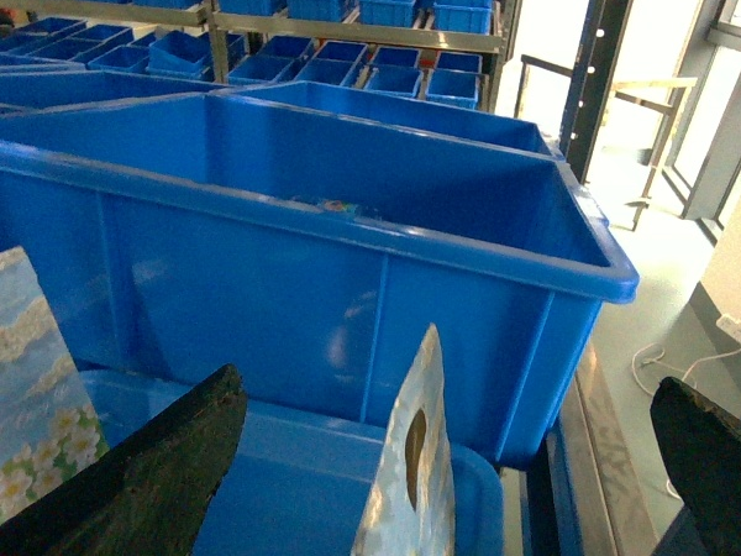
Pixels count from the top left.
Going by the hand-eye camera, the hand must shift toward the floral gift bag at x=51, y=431 down.
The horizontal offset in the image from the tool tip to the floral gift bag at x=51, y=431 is 0.20m to the left.
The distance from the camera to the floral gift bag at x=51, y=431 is 0.27m.
